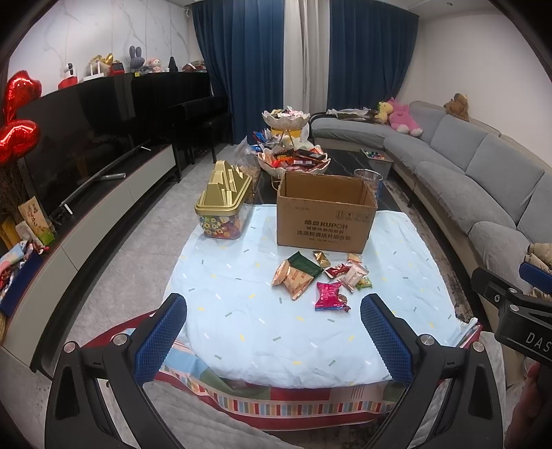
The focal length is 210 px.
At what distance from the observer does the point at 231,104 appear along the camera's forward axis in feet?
7.894

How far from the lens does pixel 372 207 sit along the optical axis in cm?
43.9

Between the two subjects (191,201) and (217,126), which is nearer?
(191,201)

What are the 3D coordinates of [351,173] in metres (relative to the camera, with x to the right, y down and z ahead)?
(0.379, -0.299, 0.954)

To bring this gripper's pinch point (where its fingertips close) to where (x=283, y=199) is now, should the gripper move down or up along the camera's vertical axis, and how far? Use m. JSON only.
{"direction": "up", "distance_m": 0.114}

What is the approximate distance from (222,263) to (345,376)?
1.269ft

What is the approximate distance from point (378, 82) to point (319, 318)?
9.996ft

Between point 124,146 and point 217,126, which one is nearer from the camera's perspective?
point 124,146

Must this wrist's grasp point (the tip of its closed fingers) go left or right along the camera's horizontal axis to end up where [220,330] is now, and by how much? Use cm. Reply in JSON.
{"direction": "left", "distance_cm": 10.4}

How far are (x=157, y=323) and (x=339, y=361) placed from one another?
0.357m

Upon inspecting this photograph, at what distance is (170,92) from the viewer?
1.587 m

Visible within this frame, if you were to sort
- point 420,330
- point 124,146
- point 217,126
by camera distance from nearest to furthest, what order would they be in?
1. point 420,330
2. point 124,146
3. point 217,126

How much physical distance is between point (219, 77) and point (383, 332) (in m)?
3.142

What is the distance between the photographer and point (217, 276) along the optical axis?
1.604 feet

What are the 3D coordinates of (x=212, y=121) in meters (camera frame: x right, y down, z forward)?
(-0.639, -1.179, 1.929)

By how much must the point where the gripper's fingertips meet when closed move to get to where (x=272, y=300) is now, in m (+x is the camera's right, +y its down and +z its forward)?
(-0.002, 0.106, 0.308)

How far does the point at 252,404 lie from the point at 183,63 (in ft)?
10.735

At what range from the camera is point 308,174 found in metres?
0.573

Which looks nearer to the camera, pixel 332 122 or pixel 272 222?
pixel 272 222

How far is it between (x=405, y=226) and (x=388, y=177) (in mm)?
1516

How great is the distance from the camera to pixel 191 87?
195.5 centimetres

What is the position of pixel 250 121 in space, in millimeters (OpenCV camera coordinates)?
(-304, -1504, 2524)

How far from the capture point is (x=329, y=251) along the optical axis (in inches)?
21.61

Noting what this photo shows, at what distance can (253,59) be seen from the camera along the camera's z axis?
6.535ft

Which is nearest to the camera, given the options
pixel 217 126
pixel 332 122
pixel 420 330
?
pixel 420 330

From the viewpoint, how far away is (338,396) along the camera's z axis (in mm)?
366

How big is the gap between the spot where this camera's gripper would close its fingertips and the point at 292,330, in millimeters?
297
